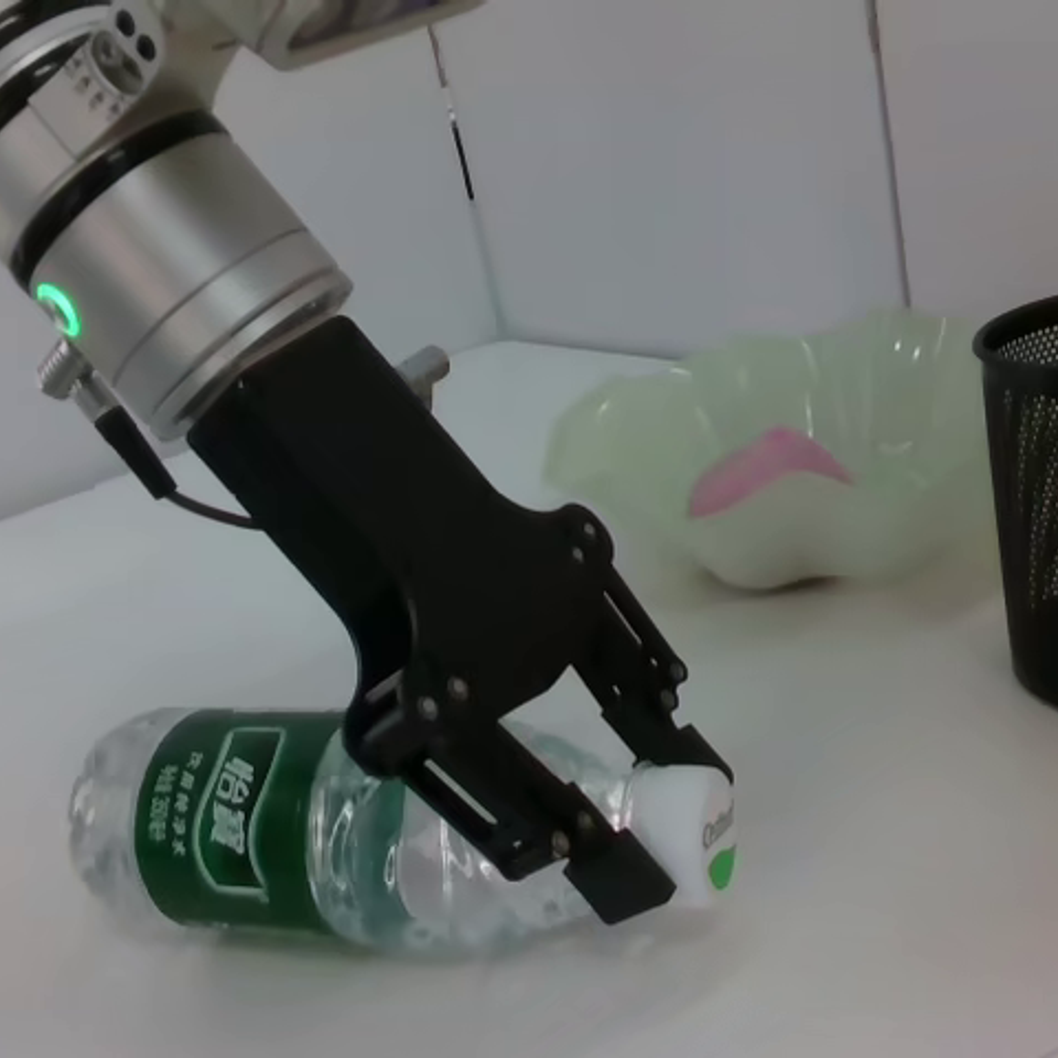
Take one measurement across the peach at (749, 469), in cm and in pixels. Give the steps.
True size ~ 5.0 cm
Edge pixels: (695, 483), (828, 450)
Size in the image = sqrt((828 - 695)**2 + (483 - 450)**2) = 137 px
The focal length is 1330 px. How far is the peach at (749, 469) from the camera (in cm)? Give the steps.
Distance = focal length * true size / size in the image = 1330 * 5.0 / 137 = 48.5 cm
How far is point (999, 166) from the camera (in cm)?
59.6
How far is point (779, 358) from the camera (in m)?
0.616
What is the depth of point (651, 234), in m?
0.817
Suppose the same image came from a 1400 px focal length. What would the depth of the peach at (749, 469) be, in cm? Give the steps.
Distance = focal length * true size / size in the image = 1400 * 5.0 / 137 = 51.1 cm
